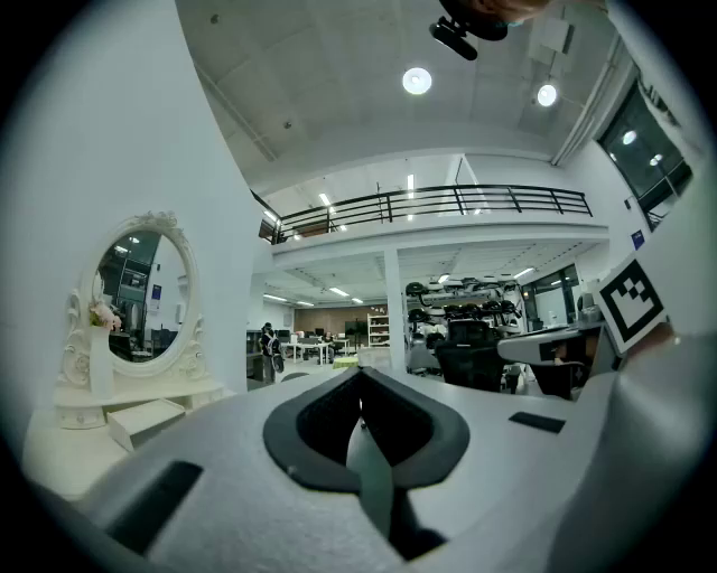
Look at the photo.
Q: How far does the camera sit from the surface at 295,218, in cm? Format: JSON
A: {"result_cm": 360.1}
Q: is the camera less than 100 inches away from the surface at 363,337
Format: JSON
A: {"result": false}
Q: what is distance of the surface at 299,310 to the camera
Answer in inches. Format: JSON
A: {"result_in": 200.6}
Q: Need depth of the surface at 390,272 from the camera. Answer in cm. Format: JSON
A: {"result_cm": 243.6}
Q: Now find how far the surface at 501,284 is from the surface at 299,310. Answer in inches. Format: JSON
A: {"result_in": 198.9}
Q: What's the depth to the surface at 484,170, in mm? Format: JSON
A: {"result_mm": 2686}
